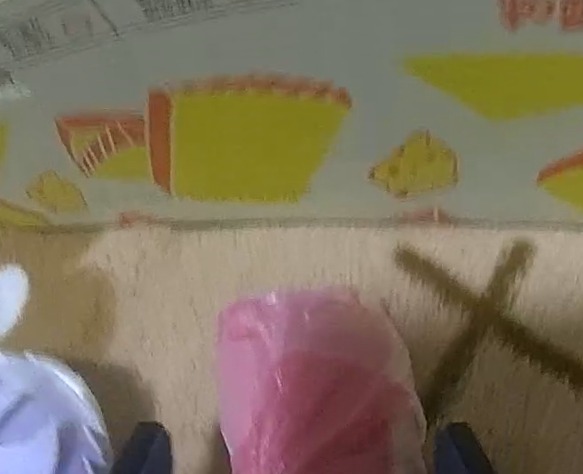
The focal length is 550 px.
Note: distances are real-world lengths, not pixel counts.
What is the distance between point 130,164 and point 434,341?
0.10m

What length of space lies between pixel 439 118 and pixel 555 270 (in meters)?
0.06

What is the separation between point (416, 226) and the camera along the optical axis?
0.17 metres

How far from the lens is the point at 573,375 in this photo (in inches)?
5.04

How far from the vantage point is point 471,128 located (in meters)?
0.12

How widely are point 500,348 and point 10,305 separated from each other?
0.18 meters

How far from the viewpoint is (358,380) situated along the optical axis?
12.1 cm

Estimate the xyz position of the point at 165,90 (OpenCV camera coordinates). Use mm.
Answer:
(-31, -36, 128)

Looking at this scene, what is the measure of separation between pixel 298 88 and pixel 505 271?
0.08 m

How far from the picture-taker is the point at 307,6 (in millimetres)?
99

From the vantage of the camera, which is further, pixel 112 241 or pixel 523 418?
pixel 112 241

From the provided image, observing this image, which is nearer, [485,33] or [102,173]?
[485,33]

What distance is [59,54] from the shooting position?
0.12 meters

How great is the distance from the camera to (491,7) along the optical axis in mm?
91

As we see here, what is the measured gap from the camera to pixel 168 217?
0.618 ft

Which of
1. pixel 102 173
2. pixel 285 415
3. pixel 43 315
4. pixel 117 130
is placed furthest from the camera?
pixel 43 315

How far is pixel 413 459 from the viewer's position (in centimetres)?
11.7

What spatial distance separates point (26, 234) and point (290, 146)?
0.14 m

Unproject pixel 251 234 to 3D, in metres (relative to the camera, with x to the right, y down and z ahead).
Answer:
(-0.013, -0.001, 0.184)

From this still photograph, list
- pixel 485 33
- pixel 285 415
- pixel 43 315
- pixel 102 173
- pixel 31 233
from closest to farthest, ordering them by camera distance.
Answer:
pixel 485 33, pixel 285 415, pixel 102 173, pixel 43 315, pixel 31 233

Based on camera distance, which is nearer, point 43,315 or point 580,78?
point 580,78

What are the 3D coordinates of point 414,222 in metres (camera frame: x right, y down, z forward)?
(0.038, -0.005, 0.165)

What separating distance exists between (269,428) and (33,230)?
15.5cm
